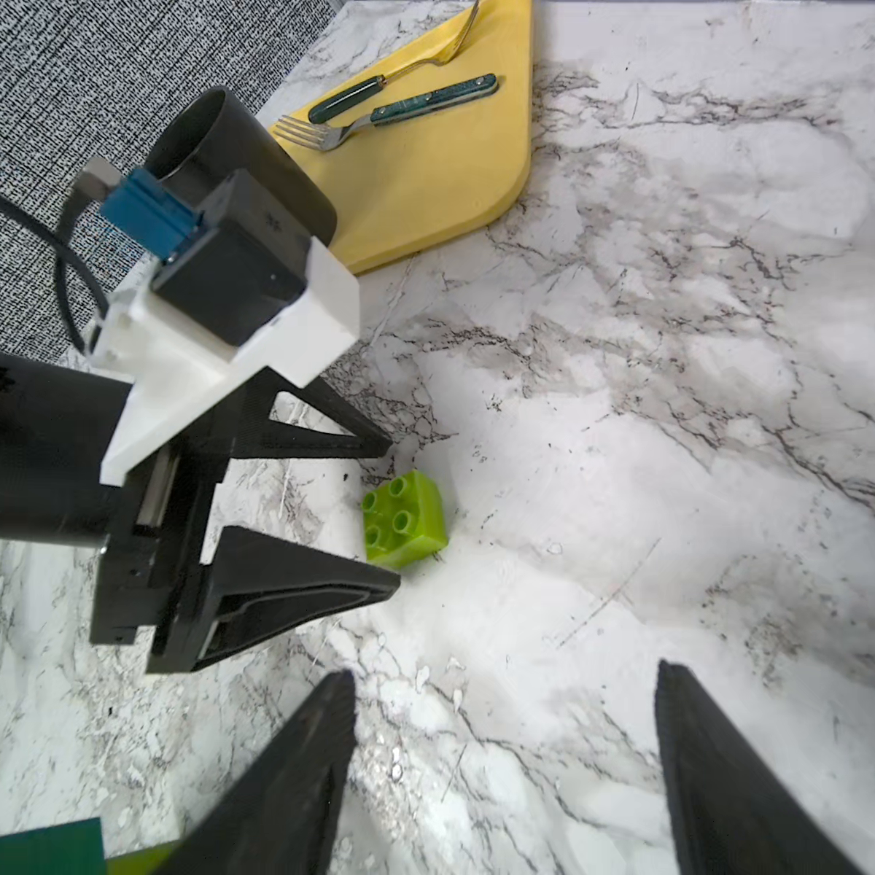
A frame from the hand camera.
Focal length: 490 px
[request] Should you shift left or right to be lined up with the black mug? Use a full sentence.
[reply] The black mug is positioned to the gripper's left.
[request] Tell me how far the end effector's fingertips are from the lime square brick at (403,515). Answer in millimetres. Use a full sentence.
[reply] The Euclidean distance from the gripper fingertips to the lime square brick at (403,515) is 133 millimeters.
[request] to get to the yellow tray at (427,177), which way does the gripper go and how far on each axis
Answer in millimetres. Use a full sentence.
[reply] I can touch the yellow tray with my fingertips by moving 54 millimeters to the left, 79 millimeters up and 315 millimeters forward.
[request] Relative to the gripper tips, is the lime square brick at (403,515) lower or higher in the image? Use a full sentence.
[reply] In the image, the lime square brick at (403,515) appears higher than the gripper tips.
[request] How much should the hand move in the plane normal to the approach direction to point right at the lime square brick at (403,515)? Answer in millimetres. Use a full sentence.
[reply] The sideways and vertical offset from the gripper's axis to the lime square brick at (403,515) is 45 millimeters to the left and 44 millimeters down.
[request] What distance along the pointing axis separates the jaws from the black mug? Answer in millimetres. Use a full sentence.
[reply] The approach depth from the fingertips to the black mug is about 272 millimeters.
